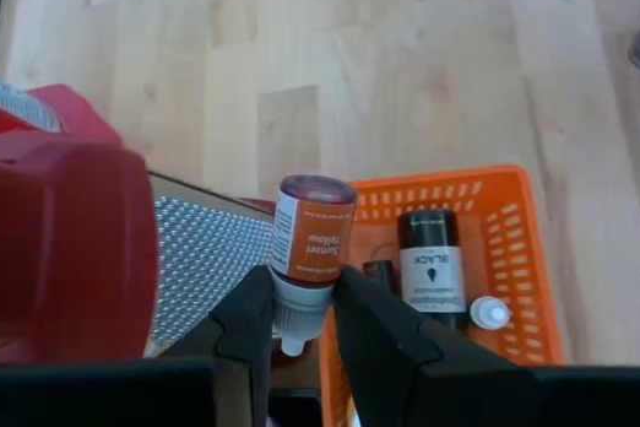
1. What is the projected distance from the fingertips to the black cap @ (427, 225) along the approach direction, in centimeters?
11.5 centimeters
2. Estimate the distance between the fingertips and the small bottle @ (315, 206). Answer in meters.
0.029 meters
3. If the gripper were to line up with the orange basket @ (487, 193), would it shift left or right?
right
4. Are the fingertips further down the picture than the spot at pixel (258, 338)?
no
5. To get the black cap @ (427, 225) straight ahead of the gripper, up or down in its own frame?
down
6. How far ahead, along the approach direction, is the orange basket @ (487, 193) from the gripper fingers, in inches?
4.7 inches
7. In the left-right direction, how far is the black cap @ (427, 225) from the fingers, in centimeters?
8.2 centimeters right
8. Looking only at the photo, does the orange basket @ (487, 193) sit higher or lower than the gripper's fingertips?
higher
